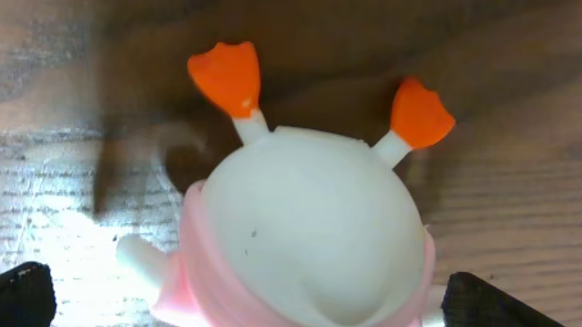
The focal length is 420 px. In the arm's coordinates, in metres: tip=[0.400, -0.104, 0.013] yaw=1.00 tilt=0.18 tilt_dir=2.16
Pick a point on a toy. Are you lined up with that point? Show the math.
Toy: at (292, 277)
Spot straight below the gripper: (244, 301)
Offset right in the picture: about 0.008 m
Offset up in the picture: about 0.017 m
Picture right, in the arm's axes = (cos(yaw), sin(yaw)) = (cos(1.00), sin(1.00)) = (0.540, 0.841)
Picture up, in the arm's axes = (-sin(yaw), cos(yaw)) = (-0.841, 0.540)
Move = offset right * picture right + offset up * picture up = 0.008 * (0.540, 0.841) + 0.017 * (-0.841, 0.540) = (-0.010, 0.016) m
New position = tip + move = (0.400, -0.104) + (-0.010, 0.016) = (0.390, -0.088) m
Length of the move = sqrt((-0.010)^2 + 0.016^2) = 0.019 m
Lined up (within 0.02 m)? 0.019 < 0.02, so yes
